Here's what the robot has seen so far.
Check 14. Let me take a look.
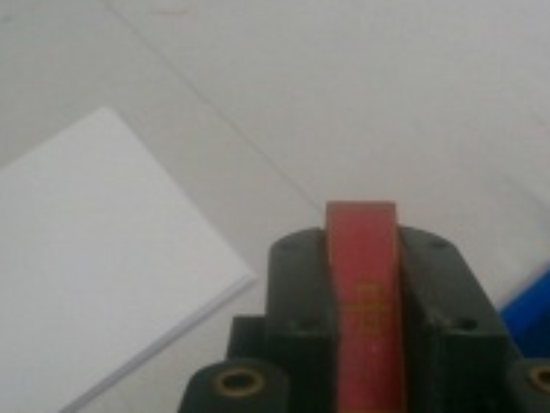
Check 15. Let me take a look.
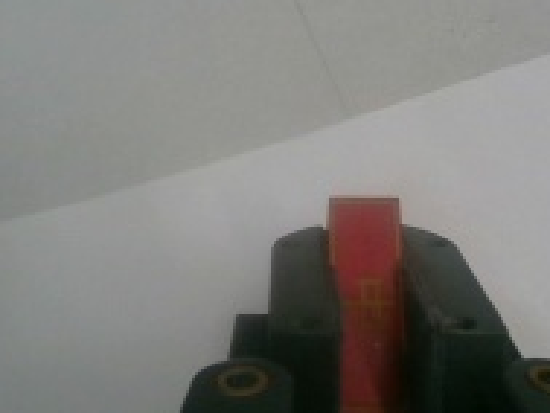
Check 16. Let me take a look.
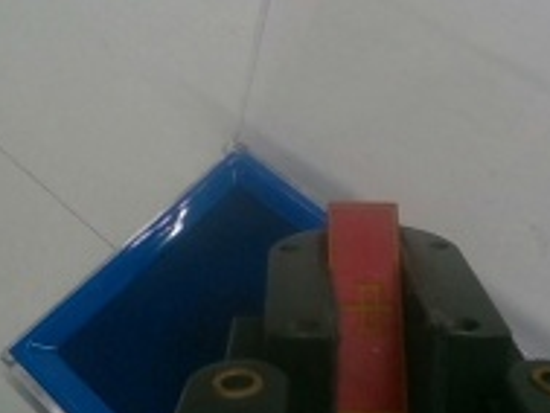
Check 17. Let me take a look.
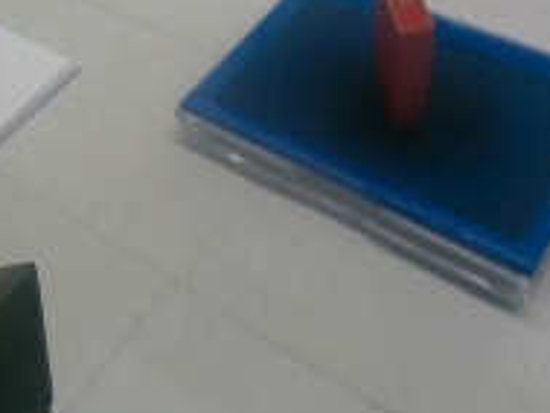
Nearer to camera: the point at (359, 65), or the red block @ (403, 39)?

red block @ (403, 39)

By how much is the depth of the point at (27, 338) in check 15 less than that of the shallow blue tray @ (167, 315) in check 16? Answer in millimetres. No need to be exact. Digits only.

28

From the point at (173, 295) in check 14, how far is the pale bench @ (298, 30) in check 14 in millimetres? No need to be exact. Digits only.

138

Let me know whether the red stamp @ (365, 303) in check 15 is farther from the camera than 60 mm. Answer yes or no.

Yes.

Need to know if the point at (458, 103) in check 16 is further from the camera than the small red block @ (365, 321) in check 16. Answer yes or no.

Yes.

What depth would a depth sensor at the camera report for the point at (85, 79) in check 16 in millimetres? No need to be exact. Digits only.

226

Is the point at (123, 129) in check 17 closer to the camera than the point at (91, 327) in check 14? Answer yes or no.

No.

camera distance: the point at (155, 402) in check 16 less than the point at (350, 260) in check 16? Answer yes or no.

No.

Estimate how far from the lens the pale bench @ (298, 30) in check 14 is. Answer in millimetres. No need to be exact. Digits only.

287

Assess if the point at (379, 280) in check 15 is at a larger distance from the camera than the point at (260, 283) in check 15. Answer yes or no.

No.

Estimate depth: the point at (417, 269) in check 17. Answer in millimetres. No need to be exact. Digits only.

198

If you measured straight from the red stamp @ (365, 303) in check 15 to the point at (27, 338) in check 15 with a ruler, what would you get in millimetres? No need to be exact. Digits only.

77

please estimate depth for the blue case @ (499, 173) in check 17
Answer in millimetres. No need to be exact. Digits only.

196

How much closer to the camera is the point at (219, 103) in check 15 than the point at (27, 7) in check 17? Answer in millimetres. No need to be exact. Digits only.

140

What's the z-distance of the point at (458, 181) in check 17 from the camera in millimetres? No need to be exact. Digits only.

196

